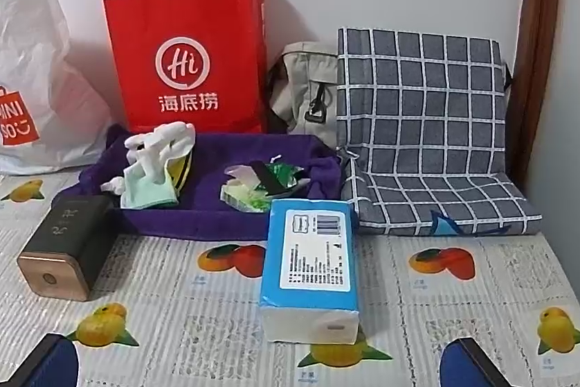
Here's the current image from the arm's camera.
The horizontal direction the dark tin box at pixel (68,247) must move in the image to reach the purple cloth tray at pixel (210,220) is right.
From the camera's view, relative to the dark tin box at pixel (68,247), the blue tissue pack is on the right.
